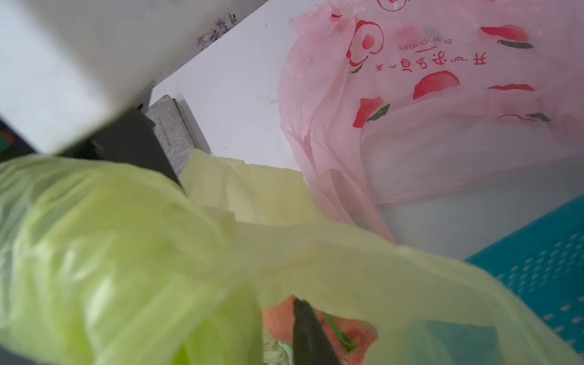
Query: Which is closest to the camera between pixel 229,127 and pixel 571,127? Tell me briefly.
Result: Of pixel 229,127 and pixel 571,127, the camera is closer to pixel 571,127.
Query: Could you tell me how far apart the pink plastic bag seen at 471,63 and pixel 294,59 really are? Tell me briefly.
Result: Straight-line distance, the pink plastic bag seen at 471,63 to pixel 294,59: 226 mm.
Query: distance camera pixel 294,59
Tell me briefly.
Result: The camera is separated from pixel 294,59 by 449 mm.
